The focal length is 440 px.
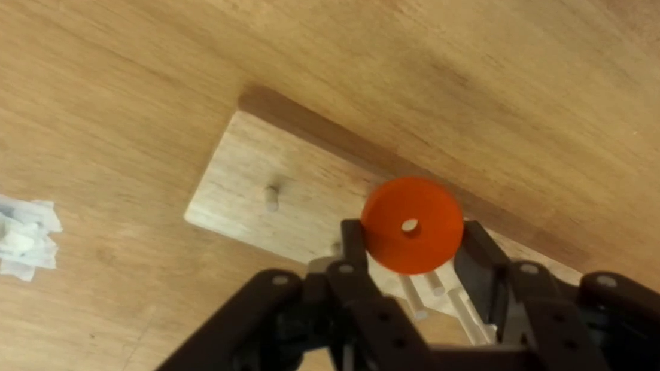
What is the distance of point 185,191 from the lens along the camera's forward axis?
0.187 metres

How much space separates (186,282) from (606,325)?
17.1 centimetres

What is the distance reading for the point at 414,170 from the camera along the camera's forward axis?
0.665 feet

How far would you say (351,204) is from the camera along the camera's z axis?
196 mm

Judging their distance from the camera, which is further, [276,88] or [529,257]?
[529,257]

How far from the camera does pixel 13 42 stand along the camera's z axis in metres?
0.150

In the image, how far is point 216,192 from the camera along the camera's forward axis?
0.602 feet

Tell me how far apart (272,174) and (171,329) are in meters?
0.104

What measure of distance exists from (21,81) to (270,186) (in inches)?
3.78

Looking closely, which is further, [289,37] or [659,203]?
[659,203]

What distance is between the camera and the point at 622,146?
217 mm

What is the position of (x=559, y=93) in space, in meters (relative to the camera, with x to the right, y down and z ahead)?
(0.102, -0.041, 0.197)

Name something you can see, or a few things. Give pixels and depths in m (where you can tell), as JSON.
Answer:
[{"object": "orange ring", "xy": [385, 216]}, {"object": "wooden stand", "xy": [232, 184], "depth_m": 0.183}]

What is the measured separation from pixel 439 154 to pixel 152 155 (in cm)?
12.4

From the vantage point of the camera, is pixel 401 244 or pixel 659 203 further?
pixel 659 203

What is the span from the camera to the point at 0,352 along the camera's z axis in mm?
210

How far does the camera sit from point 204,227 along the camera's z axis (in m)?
0.193

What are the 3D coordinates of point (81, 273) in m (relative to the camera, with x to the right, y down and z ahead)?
(-0.112, 0.040, 0.197)
